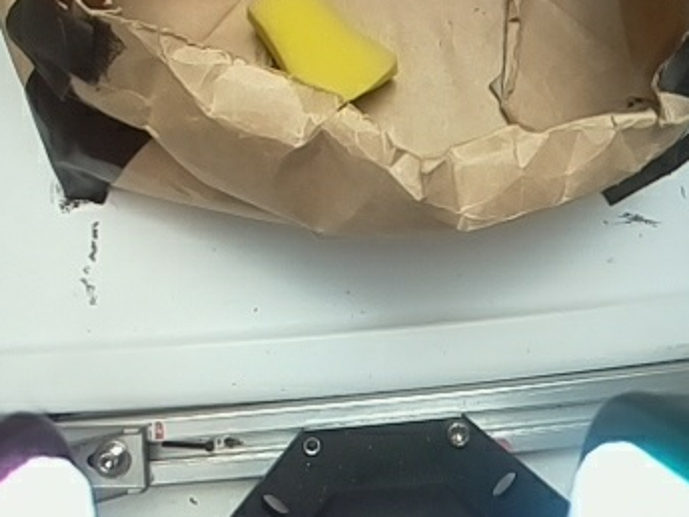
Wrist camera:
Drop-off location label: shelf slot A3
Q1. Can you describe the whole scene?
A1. A crumpled brown paper bag with black patches at its corners sits open on a white surface, with a yellow object inside it. Below it, a metal rail runs across the view. Black gripper hardware with bolts is at the bottom edge, with a rounded, brightly lit part on either side.

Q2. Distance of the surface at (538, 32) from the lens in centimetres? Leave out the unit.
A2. 28.6

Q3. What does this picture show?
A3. It shows an open brown paper bag with a yellow object inside, resting on a white surface and seen from a camera on a robot or hand-held gripper.

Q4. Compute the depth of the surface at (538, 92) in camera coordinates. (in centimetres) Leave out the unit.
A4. 28.6

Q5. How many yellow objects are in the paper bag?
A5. There is one yellow object in the bag.

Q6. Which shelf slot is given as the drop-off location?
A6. Slot A3.

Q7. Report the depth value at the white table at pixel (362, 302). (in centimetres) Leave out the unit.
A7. 28.6

